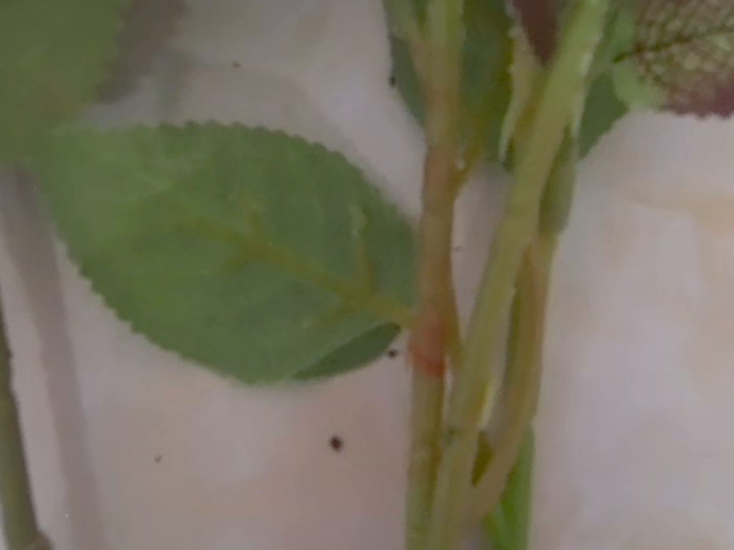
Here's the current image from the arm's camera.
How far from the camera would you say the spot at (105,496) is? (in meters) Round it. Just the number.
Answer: 0.10
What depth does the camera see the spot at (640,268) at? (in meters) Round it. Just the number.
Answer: 0.10
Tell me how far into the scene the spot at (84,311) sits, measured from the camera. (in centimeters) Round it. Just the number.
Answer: 10
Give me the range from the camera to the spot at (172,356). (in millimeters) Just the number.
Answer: 101
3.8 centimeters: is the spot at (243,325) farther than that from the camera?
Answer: yes
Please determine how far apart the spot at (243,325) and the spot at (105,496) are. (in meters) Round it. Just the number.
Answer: 0.03
